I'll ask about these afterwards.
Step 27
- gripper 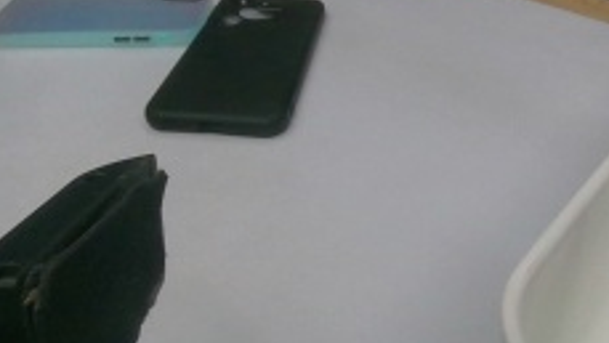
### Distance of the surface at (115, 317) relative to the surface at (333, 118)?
0.240 meters

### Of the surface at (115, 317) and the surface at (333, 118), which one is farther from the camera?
the surface at (333, 118)

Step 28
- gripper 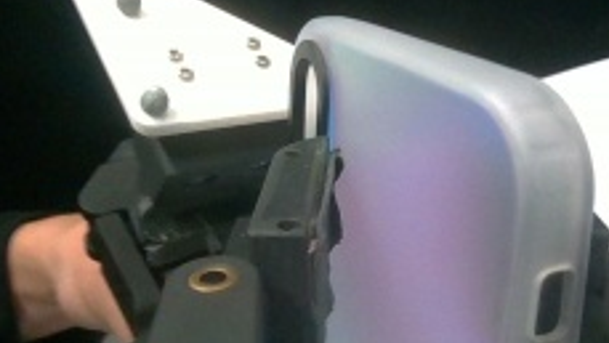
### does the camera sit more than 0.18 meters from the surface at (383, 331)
no

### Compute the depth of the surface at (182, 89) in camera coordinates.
0.139 meters

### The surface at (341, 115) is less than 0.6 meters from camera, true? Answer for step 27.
yes

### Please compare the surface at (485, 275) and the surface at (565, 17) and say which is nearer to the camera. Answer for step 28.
the surface at (485, 275)

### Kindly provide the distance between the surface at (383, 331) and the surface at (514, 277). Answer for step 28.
0.047 meters

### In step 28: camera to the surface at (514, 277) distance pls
0.074 meters

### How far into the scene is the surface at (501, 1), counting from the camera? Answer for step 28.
1.233 meters

